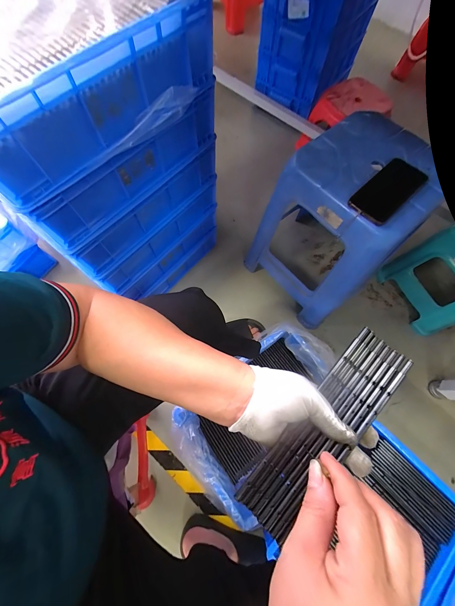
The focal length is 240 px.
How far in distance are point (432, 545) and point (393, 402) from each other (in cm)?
31.9

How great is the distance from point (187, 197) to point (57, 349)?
1.536ft

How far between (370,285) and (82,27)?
37.03 inches

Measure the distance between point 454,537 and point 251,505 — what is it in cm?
67.4

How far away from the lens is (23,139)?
0.290 metres

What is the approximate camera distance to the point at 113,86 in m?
0.335

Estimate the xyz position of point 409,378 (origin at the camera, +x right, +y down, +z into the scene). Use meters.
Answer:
(0.568, 0.237, 0.739)

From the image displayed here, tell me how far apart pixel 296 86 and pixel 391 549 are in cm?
128.5

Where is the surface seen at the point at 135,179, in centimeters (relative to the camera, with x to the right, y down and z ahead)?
(-17.6, -23.8, 45.4)

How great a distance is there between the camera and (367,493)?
0.175 meters

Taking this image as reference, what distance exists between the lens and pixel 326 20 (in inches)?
29.40

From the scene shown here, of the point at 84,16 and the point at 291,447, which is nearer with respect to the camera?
the point at 291,447

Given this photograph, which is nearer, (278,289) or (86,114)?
(86,114)

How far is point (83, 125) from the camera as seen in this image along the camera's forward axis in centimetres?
33.3

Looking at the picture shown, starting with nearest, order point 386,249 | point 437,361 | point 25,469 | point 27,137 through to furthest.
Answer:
point 25,469 < point 27,137 < point 386,249 < point 437,361

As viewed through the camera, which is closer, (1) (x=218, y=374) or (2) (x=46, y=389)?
(1) (x=218, y=374)

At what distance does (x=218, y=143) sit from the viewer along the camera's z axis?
105.8 cm

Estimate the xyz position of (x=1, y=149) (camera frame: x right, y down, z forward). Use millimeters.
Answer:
(-263, -178, 275)

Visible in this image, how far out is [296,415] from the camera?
0.225 meters

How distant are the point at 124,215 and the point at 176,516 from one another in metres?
0.740

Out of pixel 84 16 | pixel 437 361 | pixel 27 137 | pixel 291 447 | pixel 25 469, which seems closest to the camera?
pixel 25 469

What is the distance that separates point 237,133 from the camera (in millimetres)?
1041

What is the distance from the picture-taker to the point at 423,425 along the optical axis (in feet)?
2.270
